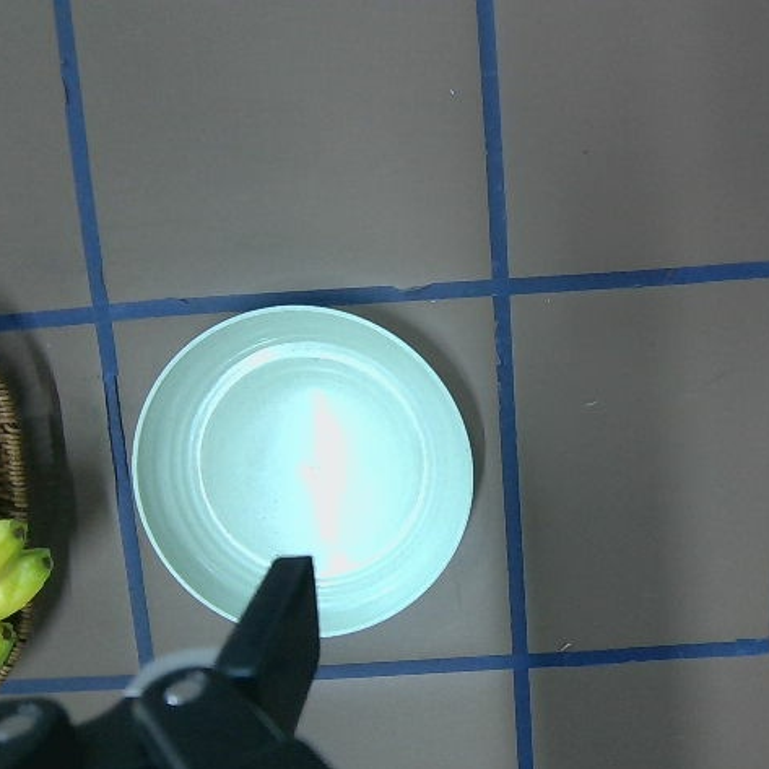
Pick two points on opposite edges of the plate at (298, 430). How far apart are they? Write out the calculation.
Physical size ≈ 19.9 cm
Edge pixels: (136, 440), (473, 495)
Size in pixels = √((473 − 136)² + (495 − 440)²) = 341 px
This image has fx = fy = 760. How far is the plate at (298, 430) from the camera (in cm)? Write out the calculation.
Distance = focal length × physical size / size in pixels = 760 × 19.9 / 341 = 44.4 cm
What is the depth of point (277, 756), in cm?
8.0
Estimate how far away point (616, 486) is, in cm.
46.9
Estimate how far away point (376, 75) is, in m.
0.43
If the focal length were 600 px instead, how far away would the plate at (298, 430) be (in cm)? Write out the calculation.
Distance = focal length × physical size / size in pixels = 600 × 19.9 / 341 = 35.0 cm
